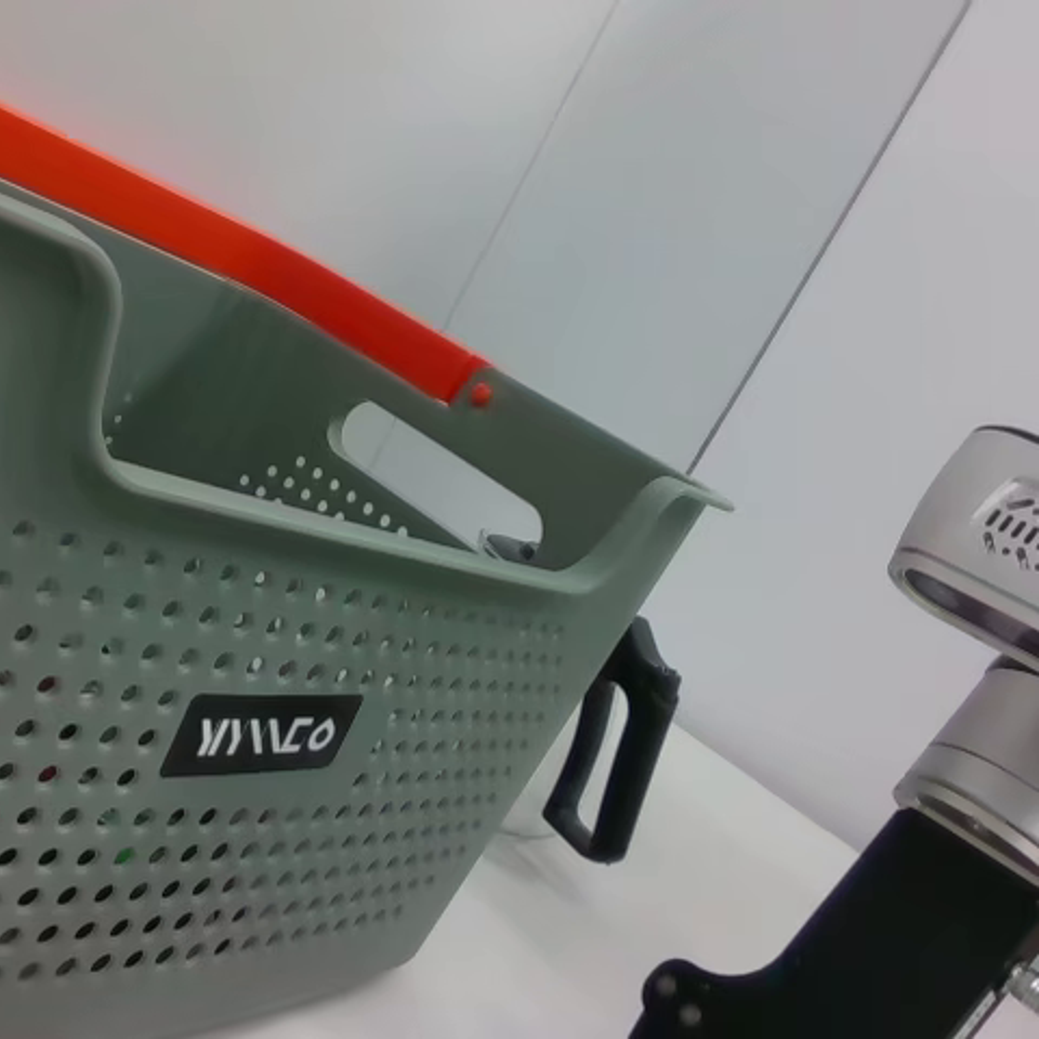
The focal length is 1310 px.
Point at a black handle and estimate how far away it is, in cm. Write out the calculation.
Pixel: (637, 669)
Opposite edges: (578, 850), (655, 641)
Apparent span = sqrt((655 - 578)**2 + (850 - 641)**2) = 223 px
Actual span ~ 9.9 cm
Depth = focal length * actual span / apparent span = 1310 * 9.9 / 223 = 58.2 cm
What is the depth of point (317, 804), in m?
0.339
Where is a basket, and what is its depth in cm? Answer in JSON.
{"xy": [55, 734], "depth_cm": 26.6}
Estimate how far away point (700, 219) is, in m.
0.814
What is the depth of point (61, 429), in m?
0.228
